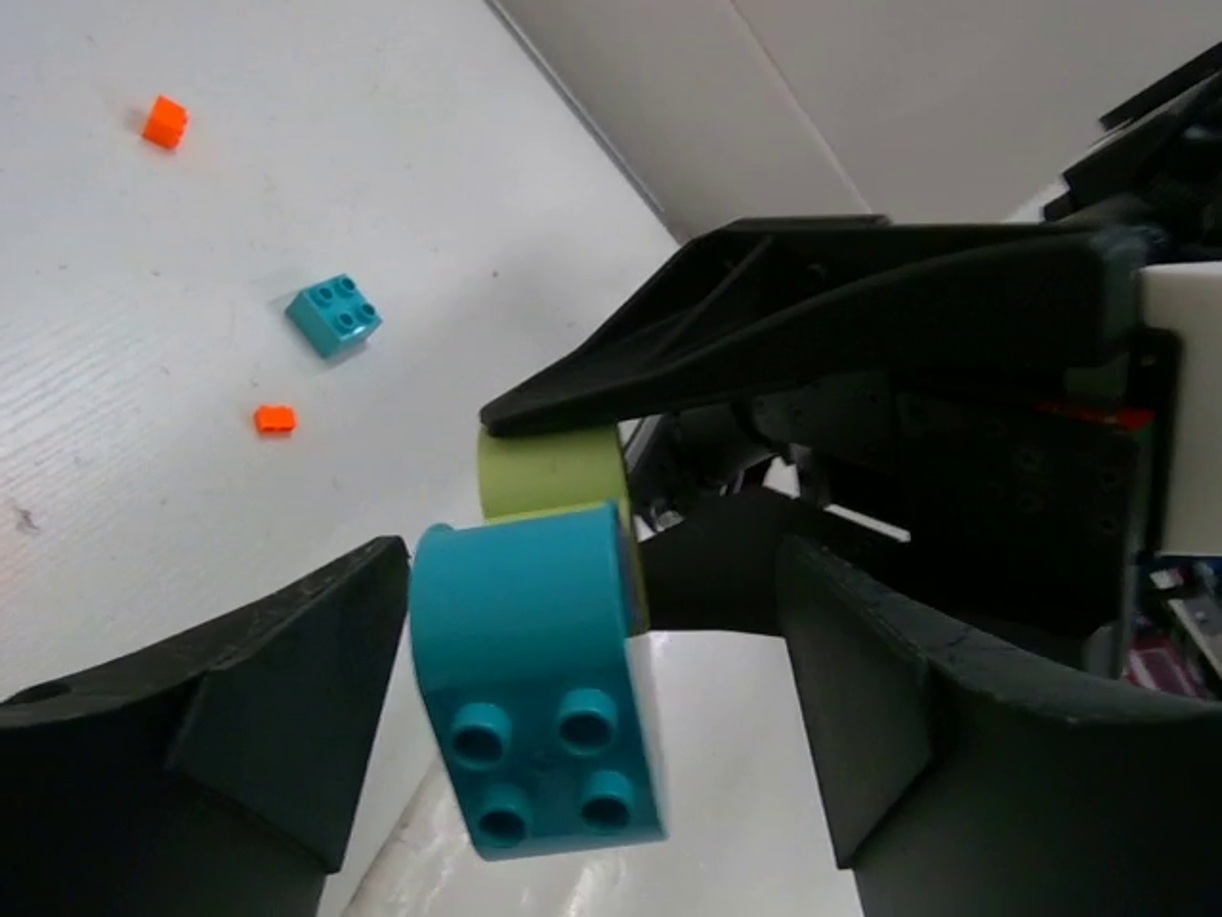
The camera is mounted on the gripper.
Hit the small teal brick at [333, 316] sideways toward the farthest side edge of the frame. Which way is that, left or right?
right
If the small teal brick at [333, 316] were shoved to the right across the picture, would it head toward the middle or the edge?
the middle
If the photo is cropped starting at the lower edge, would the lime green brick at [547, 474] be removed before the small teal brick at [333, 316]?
yes
